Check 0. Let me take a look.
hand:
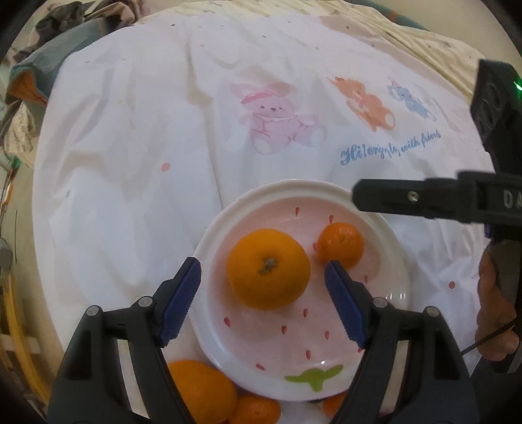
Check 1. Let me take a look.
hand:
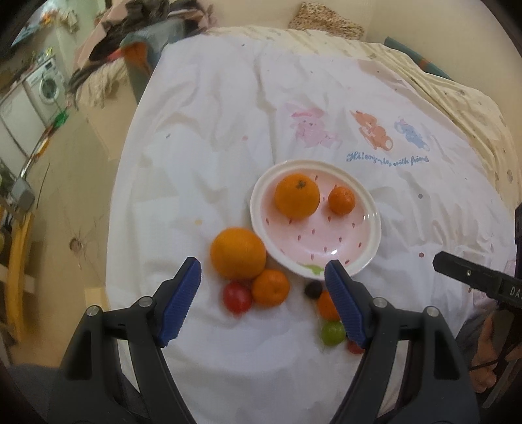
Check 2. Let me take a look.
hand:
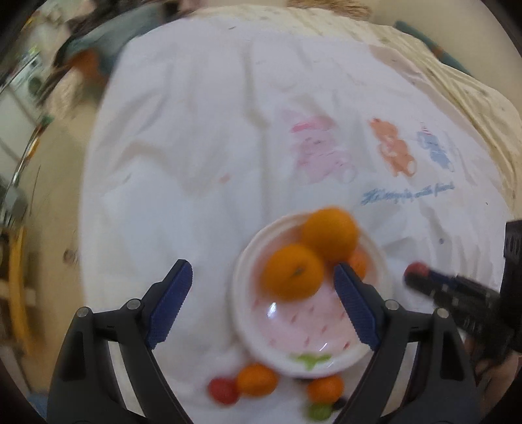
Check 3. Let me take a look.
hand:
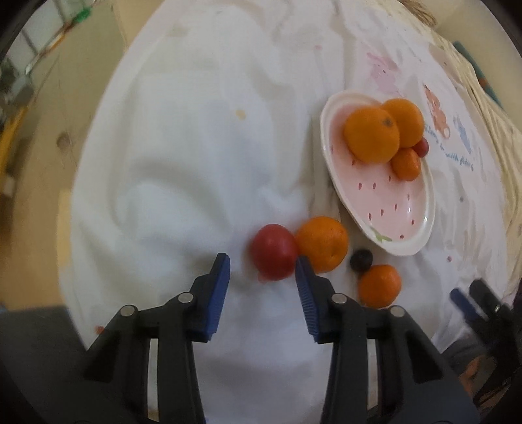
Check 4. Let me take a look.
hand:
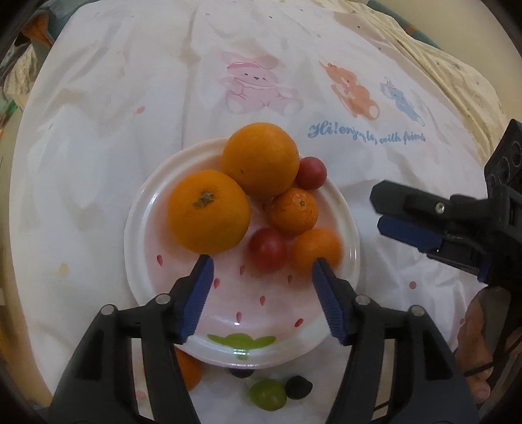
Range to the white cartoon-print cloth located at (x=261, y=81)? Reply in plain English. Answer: That's 23.6 centimetres.
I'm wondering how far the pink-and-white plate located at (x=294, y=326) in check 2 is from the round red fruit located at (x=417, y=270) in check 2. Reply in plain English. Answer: About 15.2 centimetres.
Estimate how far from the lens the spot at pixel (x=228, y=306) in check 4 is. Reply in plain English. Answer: It's about 14.8 centimetres away.
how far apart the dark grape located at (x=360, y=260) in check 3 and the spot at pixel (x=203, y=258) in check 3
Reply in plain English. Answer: Best guess: 13.8 centimetres.
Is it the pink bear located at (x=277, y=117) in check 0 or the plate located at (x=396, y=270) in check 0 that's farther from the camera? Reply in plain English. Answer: The more distant is the pink bear.
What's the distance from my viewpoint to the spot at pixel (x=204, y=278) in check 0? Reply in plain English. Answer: It's about 14.7 centimetres away.
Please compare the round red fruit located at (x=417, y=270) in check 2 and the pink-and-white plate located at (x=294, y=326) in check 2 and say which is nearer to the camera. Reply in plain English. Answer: The round red fruit is closest.
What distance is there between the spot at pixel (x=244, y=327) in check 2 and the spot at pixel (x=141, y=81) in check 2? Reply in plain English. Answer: Around 38.9 centimetres.
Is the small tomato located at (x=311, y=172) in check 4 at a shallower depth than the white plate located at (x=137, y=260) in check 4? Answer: No
